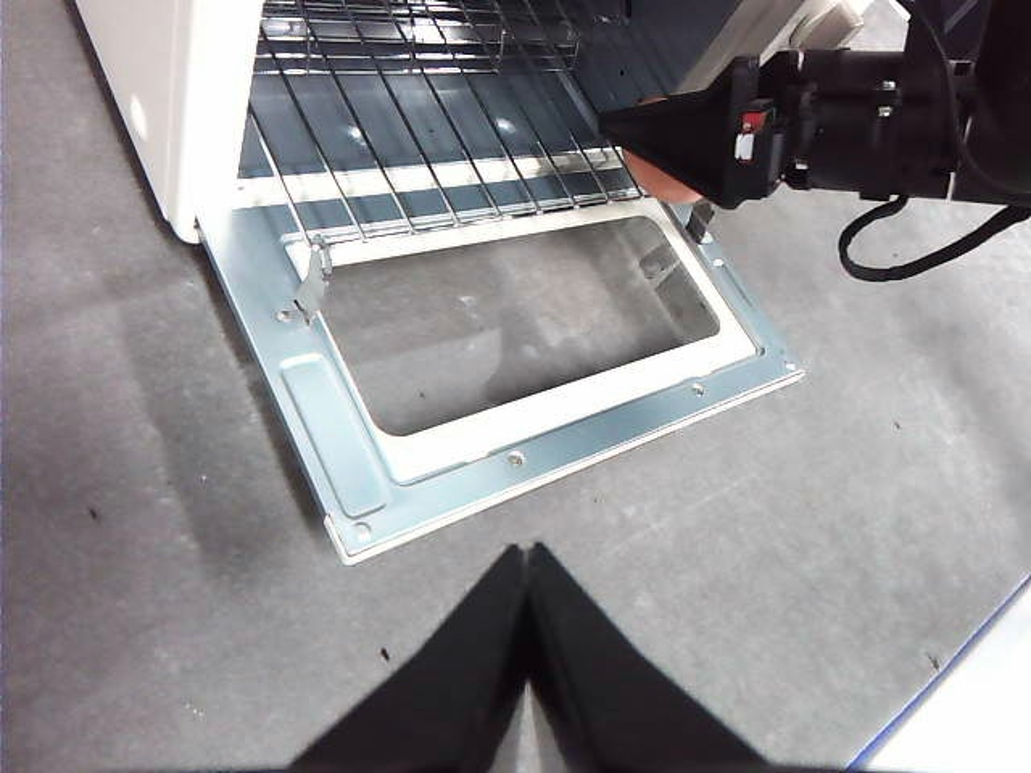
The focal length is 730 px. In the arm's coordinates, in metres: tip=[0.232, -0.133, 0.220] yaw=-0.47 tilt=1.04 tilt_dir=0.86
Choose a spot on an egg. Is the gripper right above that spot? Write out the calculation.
Egg: at (654, 173)
Going straight down, the gripper lands at: (332, 766)
Gap right in the image ≈ 0.113 m
Gap up in the image ≈ 0.278 m
Image right, in the arm's axes = (cos(yaw), sin(yaw)) = (cos(-0.47), sin(-0.47)) = (0.892, -0.453)
Image up, in the arm's axes = (-sin(yaw), cos(yaw)) = (0.453, 0.892)
Move = gap right × image right + gap up × image up = 0.113 × (0.892, -0.453) + 0.278 × (0.453, 0.892) = (0.227, 0.197) m
Target = tip + move = (0.232, -0.133) + (0.227, 0.197) = (0.459, 0.064) m
Length of the move = √(0.227² + 0.197²) = 0.301 m
Lined up (within 0.02 m)? 0.301 ≥ 0.02, so no
